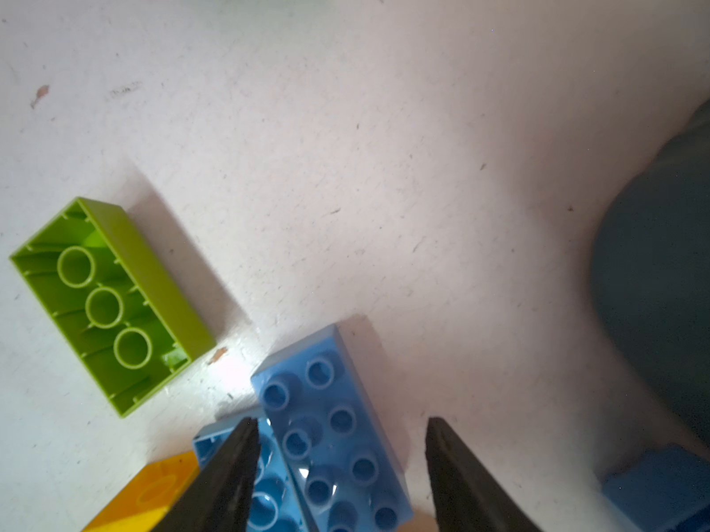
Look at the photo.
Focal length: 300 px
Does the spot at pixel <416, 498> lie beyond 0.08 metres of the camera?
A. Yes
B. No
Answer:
A
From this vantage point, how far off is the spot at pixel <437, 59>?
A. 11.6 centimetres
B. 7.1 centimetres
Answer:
A
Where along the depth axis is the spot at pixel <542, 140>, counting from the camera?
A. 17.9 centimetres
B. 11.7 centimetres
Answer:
B
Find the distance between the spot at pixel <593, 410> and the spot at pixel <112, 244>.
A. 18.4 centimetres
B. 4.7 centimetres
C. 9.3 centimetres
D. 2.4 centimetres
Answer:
A
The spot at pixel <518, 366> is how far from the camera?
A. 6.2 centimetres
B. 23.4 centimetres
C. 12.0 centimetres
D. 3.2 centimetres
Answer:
C
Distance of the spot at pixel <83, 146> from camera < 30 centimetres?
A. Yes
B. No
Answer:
A
